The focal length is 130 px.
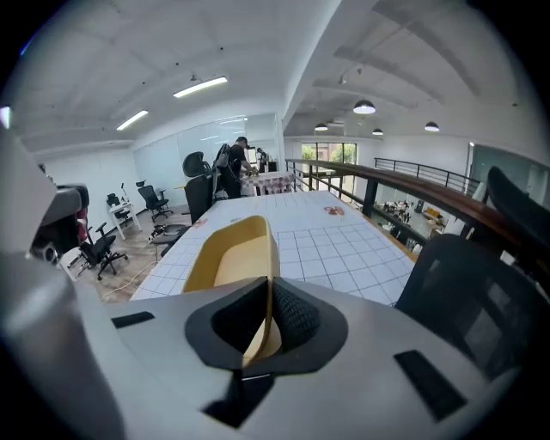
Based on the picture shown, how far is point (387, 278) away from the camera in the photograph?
0.284 m

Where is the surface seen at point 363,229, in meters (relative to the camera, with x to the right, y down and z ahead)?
(0.420, 0.060, 0.526)

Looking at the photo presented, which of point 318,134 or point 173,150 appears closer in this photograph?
point 173,150

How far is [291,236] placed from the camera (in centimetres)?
54.6

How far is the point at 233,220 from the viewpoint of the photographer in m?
0.750

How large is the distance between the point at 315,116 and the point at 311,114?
208mm

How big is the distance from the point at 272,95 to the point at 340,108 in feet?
11.739

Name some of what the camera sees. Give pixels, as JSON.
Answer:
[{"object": "tray", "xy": [229, 253]}]

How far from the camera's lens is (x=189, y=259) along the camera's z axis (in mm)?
462

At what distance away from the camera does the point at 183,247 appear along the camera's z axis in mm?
545

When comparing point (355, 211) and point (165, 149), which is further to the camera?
point (165, 149)

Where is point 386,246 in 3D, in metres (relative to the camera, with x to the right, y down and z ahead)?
(0.442, 0.117, 0.400)

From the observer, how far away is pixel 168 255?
0.491m

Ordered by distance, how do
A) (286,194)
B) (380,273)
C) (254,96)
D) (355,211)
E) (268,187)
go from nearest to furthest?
(380,273) → (355,211) → (286,194) → (268,187) → (254,96)

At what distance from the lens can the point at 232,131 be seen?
3.315 metres

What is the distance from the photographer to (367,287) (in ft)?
0.926

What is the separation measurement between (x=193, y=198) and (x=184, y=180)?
156.57 inches

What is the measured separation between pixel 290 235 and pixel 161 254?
1.226m
